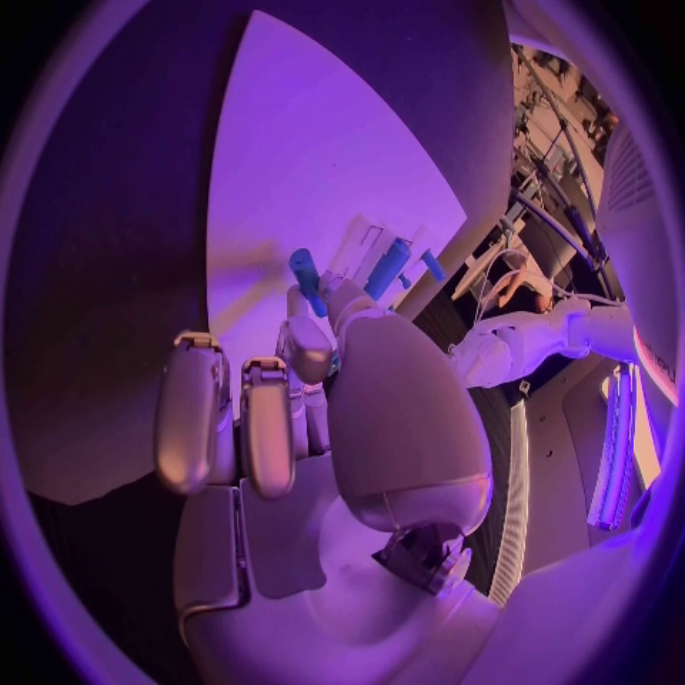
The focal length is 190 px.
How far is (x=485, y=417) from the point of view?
5.490ft

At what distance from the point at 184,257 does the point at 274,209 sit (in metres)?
0.054

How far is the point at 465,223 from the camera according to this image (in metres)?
0.303

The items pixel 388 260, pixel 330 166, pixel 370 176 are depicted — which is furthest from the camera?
pixel 388 260

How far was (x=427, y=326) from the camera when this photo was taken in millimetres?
1715

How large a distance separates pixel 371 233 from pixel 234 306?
0.370ft

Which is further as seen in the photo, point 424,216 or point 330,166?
point 424,216

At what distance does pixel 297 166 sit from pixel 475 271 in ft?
5.812

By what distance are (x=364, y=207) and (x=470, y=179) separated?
198 millimetres

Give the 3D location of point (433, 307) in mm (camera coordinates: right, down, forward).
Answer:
(1045, -298, 1921)

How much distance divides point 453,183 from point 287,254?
0.208 metres

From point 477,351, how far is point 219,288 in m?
0.386

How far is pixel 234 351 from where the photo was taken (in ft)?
0.545

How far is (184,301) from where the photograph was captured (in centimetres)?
9.8

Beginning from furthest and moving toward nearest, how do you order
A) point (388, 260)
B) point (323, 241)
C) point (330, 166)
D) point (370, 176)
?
point (388, 260), point (323, 241), point (370, 176), point (330, 166)

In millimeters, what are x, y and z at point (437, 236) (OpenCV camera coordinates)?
(156, -131, 257)

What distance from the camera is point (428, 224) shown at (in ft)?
0.701

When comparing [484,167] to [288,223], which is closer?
[288,223]

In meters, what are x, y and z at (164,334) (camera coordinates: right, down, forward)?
(-0.119, -0.004, 0.102)

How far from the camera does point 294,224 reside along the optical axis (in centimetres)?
11.0

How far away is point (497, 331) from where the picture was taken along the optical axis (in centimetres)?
31.2

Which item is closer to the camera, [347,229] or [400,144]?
[400,144]

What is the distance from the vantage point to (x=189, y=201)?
64 millimetres
